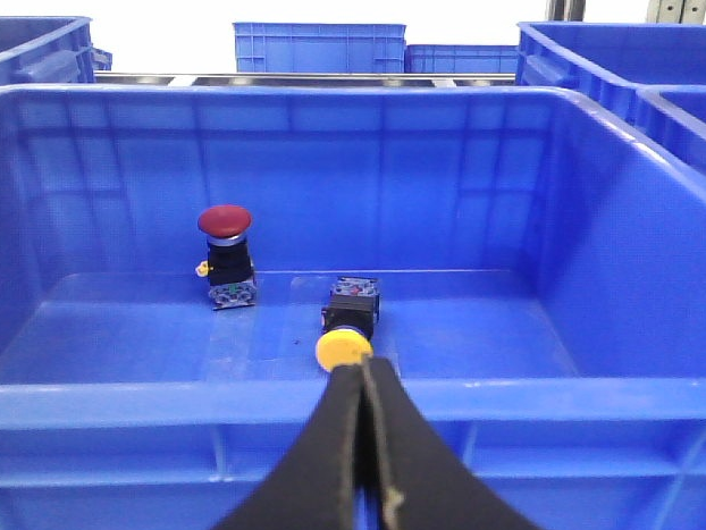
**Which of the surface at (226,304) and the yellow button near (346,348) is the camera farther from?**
the surface at (226,304)

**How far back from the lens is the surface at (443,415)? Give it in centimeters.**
Around 15 centimeters.

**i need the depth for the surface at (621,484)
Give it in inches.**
The depth is 7 inches.

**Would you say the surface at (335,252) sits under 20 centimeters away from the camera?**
no

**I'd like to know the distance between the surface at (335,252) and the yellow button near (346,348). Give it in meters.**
Estimated: 0.11 meters.

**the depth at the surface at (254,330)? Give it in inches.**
I'd say 16 inches.

